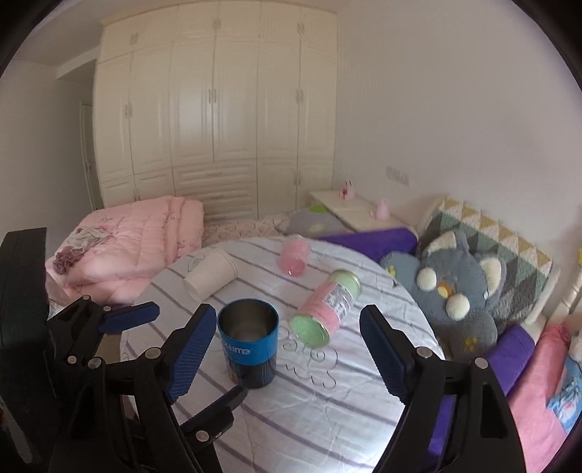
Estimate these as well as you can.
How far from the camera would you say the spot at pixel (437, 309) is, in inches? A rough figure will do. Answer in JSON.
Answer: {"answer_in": 26}
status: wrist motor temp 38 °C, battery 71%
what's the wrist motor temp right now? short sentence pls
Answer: The wrist motor is at 38 °C.
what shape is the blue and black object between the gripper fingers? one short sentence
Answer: It's a cylinder.
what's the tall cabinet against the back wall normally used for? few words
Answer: storing clothes and belongings
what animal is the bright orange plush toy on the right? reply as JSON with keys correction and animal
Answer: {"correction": "the plush toy is grey, not orange", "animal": "looks like a koala"}
